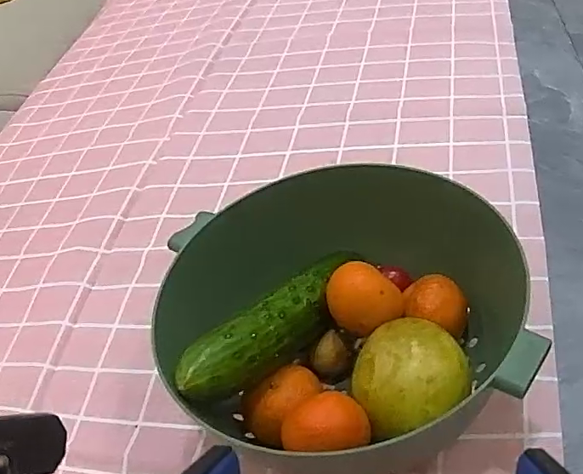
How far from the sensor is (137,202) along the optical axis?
1.807ft

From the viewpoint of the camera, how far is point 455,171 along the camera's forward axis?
0.485 m

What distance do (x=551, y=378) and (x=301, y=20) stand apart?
1.863ft

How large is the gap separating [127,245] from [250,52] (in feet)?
1.031

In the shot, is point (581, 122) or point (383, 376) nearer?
point (383, 376)

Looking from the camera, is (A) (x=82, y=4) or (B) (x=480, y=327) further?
(A) (x=82, y=4)

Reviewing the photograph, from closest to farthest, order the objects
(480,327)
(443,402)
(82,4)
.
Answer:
(443,402), (480,327), (82,4)

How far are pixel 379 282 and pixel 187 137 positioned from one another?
0.335 m

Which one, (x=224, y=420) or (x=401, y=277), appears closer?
(x=224, y=420)

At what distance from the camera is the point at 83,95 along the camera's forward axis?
2.460 feet

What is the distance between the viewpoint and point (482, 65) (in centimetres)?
59.8

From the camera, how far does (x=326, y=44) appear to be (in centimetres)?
69.3

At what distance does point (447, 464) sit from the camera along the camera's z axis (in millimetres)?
313

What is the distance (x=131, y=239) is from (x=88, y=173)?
13.7 cm

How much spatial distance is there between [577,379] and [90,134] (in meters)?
0.668

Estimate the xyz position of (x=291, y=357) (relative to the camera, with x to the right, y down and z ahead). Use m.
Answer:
(-0.001, 0.065, 0.342)

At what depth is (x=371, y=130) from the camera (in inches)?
21.61

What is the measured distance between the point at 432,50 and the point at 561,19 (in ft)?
3.539

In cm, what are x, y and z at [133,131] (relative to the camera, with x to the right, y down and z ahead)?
(-16.7, -11.2, 64.9)

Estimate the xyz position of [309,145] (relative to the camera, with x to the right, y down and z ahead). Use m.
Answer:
(0.015, -0.080, 0.554)

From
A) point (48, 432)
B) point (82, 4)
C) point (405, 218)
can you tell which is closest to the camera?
point (48, 432)

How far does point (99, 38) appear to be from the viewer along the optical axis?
2.928 feet

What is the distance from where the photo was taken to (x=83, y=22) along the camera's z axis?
102.2 centimetres
